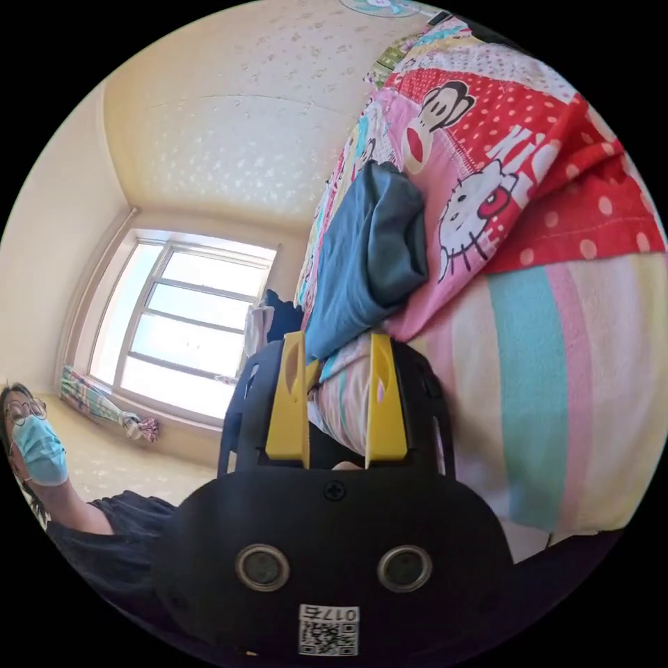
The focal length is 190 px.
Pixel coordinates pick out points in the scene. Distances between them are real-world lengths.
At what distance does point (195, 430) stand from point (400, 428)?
1.777 m

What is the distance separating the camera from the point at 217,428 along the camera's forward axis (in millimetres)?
1342

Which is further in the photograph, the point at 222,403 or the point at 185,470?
the point at 222,403

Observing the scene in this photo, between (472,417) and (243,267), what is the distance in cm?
221.0

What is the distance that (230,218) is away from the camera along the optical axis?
165.4 cm

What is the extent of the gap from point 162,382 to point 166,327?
1.697 feet

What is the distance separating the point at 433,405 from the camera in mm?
75

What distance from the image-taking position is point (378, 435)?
0.065 metres

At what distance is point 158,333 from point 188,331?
13.22 inches

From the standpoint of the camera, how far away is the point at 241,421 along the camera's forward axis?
0.229 feet

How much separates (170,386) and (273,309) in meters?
1.485

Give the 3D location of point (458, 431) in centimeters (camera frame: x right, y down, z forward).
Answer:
(6.2, 4.5, 8.1)

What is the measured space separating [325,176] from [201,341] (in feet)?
5.749

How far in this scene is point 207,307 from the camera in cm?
162.9

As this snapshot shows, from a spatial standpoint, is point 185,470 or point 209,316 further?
point 209,316

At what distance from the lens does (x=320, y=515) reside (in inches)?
1.52

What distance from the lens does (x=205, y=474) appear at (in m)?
1.045

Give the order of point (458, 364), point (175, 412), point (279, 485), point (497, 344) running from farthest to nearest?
point (175, 412) > point (458, 364) > point (497, 344) > point (279, 485)

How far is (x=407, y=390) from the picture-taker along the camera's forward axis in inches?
3.15

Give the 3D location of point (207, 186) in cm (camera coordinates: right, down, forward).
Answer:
(-119.0, -143.2, 122.7)

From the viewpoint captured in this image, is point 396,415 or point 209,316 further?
point 209,316

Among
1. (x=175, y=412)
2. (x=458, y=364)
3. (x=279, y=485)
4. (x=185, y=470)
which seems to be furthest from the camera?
(x=175, y=412)

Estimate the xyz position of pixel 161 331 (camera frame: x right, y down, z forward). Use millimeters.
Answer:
(-1655, -93, 1426)
